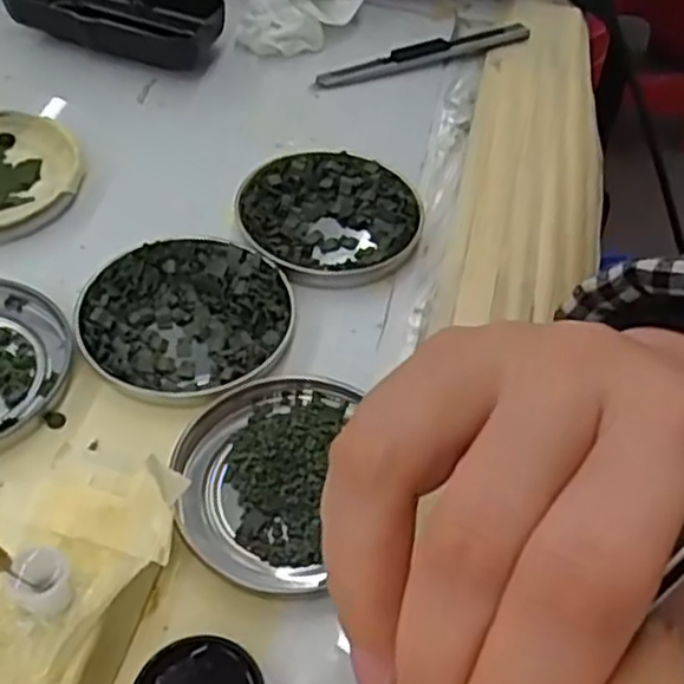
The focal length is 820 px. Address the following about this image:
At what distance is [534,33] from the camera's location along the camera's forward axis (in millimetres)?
472

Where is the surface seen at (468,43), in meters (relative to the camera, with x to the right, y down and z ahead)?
(0.070, -0.166, 0.453)

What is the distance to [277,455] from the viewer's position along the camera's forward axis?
276 millimetres

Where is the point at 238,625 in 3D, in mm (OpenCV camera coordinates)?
(-31, 85, 247)

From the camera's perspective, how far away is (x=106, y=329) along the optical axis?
1.013 ft

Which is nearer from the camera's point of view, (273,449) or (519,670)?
(519,670)

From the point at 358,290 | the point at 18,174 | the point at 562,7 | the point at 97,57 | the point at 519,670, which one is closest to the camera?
the point at 519,670

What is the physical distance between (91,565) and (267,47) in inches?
12.06

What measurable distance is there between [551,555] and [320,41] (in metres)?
0.39

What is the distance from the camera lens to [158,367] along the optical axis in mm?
303

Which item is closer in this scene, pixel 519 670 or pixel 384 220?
pixel 519 670

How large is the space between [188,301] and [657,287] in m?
0.18

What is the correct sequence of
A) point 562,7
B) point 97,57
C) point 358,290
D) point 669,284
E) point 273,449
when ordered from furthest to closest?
1. point 562,7
2. point 97,57
3. point 358,290
4. point 273,449
5. point 669,284

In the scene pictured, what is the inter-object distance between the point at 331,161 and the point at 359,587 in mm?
258

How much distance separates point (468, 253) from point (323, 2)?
195 mm

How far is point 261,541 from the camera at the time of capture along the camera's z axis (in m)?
0.26

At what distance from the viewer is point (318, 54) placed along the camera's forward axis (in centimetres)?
44.0

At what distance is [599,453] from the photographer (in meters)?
0.14

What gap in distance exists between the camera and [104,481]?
0.24 m

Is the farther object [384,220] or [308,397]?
[384,220]

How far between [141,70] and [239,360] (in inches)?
7.83

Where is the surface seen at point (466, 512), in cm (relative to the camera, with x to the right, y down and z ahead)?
(2.0, 2.8, 13.2)

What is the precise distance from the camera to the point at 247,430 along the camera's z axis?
285 millimetres
